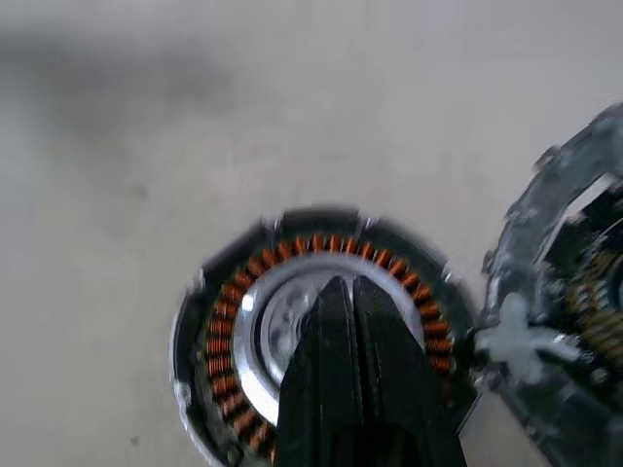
**Question:** If I'm looking through this camera, how far away is the point at <480, 360>? Answer in centimeters.
**Answer:** 10.2

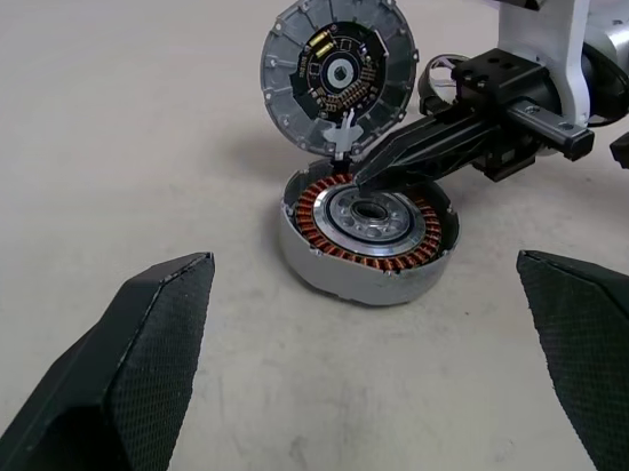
**Question:** If I'm looking through this camera, how far away is the point at <328, 33>? Answer in centimeters.
**Answer:** 20.5

